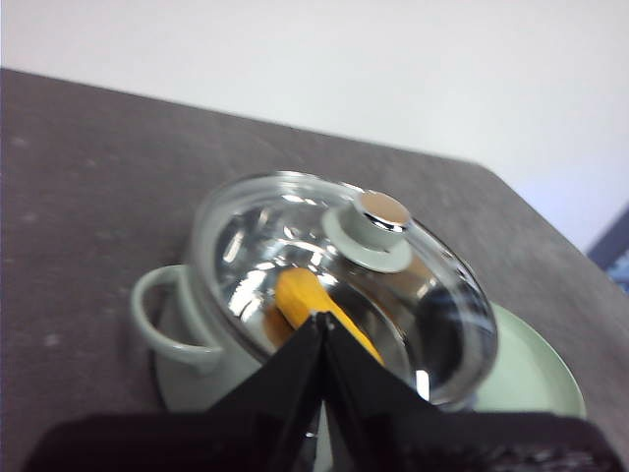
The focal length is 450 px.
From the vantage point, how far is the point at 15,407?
1.000 feet

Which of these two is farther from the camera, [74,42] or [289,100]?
[289,100]

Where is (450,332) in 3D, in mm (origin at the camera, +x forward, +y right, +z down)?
(369, 106, 79)

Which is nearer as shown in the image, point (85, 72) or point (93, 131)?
point (93, 131)

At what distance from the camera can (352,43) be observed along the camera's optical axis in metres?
0.800

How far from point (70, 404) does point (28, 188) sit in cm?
25.9

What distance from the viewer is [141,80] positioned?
71.3 centimetres

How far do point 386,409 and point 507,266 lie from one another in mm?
721

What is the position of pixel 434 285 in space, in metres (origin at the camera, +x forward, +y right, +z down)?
(0.397, 0.101, 0.044)

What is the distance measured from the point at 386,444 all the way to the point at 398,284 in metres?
0.365

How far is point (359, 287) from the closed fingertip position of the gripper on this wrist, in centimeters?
30.0

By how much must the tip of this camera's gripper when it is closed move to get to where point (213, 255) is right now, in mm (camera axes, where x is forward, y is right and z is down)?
(173, -74, -14)

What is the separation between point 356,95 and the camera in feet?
2.882

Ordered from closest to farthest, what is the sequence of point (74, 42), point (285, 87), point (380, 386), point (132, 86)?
point (380, 386) < point (74, 42) < point (132, 86) < point (285, 87)

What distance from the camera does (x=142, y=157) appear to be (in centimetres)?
58.9

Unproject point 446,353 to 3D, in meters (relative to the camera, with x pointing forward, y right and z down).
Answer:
(0.360, 0.100, 0.094)

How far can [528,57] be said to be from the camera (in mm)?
955

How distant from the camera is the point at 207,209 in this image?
325 mm

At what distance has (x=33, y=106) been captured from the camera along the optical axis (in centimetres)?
58.5

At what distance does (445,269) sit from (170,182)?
0.364 m

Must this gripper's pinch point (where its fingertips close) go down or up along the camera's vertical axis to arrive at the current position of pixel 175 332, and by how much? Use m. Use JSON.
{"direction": "down", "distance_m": 0.036}

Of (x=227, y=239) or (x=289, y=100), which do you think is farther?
(x=289, y=100)

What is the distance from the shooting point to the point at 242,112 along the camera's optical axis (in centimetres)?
81.5

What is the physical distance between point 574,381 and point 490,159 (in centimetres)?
72.2

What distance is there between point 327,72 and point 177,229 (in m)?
0.466

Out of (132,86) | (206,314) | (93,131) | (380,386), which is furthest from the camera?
(132,86)

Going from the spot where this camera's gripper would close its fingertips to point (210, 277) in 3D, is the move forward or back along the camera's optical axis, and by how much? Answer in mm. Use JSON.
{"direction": "forward", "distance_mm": 143}
